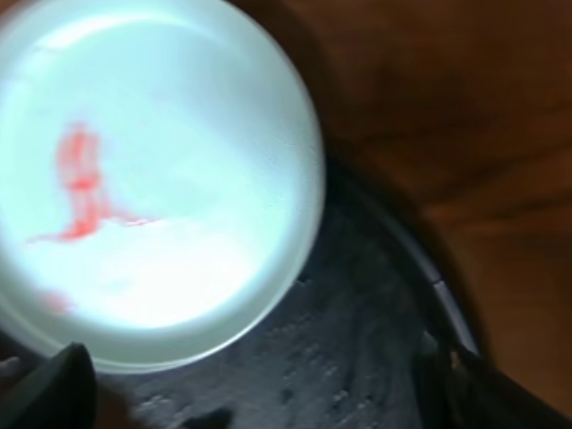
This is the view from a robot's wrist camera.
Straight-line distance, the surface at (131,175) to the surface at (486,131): 0.180 m.
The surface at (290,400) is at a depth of 0.245 m.
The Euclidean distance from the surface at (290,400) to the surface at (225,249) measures 0.079 m.
